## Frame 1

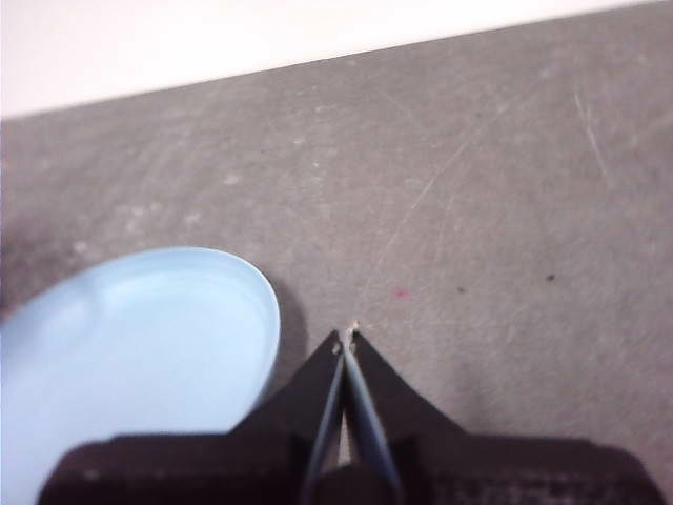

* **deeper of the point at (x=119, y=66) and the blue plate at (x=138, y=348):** point at (x=119, y=66)
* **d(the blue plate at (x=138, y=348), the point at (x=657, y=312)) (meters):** 0.304
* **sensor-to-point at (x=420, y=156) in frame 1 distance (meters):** 0.431
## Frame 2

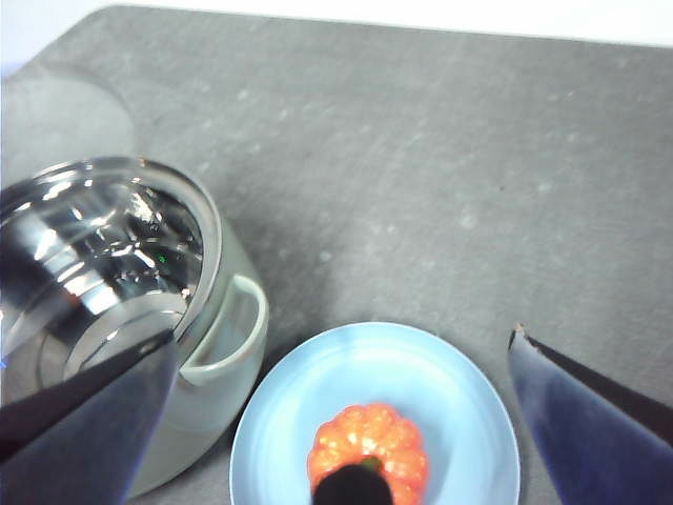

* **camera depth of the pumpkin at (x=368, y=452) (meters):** 0.300
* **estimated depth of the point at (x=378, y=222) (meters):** 0.486
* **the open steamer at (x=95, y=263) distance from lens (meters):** 0.428
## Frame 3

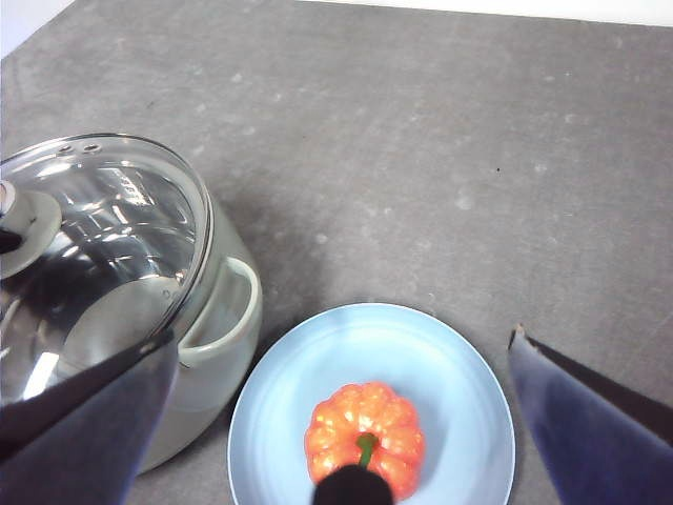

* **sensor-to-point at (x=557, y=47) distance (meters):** 0.585
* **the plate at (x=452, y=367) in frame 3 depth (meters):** 0.368
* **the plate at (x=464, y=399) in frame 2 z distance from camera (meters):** 0.361
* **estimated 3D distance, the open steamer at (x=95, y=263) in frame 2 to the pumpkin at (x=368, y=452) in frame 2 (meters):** 0.295
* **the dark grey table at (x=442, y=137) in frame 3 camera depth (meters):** 0.525
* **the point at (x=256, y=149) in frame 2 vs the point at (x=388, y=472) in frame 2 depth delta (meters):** 0.288
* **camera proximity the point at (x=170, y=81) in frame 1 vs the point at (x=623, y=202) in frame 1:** point at (x=623, y=202) in frame 1
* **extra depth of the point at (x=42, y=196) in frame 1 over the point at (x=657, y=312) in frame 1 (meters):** 0.266
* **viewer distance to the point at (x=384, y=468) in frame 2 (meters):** 0.295
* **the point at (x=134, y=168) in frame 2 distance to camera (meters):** 0.382
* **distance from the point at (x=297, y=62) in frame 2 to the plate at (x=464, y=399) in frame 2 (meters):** 0.526
